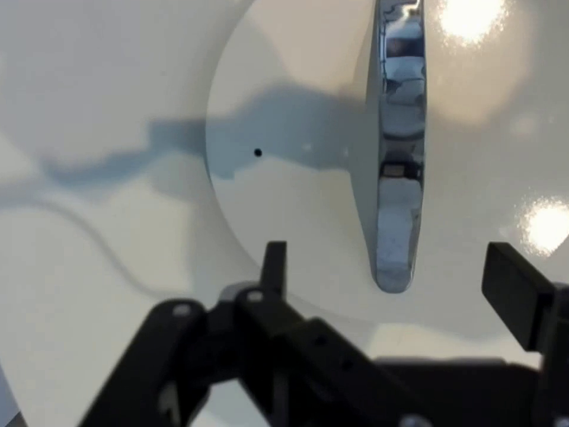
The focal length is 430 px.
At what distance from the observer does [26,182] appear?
274 millimetres

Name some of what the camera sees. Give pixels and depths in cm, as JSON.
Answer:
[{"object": "lid handle", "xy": [400, 154], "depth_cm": 20.2}]

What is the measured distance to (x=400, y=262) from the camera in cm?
23.4

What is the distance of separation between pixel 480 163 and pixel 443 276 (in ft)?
0.220

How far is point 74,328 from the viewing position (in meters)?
0.303

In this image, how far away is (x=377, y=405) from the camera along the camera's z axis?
72 millimetres

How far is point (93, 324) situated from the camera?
0.300m

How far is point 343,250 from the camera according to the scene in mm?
249

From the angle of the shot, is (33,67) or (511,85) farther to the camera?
(33,67)

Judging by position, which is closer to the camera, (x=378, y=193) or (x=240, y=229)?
(x=378, y=193)

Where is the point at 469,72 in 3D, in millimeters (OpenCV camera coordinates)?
(92, -70, 212)

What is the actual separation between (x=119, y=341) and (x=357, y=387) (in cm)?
26.2

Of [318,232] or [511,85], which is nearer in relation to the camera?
[511,85]

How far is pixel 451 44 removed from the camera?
0.210 metres

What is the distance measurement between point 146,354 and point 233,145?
0.531ft

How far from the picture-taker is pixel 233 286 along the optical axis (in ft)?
0.871

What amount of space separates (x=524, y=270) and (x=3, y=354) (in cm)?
34.1

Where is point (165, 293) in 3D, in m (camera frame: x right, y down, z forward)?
(-0.077, 0.052, 0.284)
